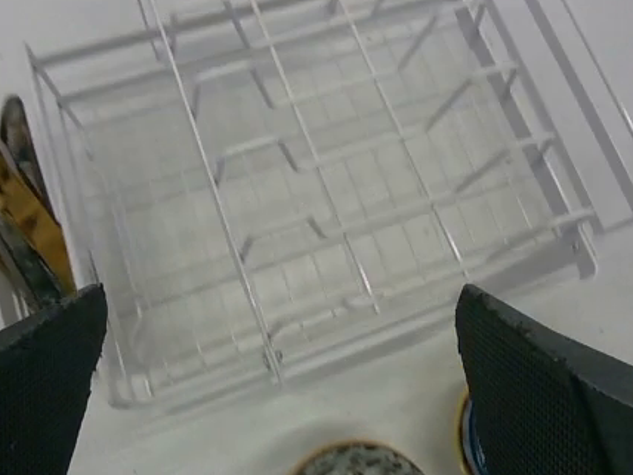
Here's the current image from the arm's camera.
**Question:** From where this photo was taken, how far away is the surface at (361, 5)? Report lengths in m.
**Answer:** 0.582 m

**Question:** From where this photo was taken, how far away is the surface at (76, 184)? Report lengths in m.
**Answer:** 0.495 m

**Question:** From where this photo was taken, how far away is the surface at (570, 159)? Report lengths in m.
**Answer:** 0.555 m

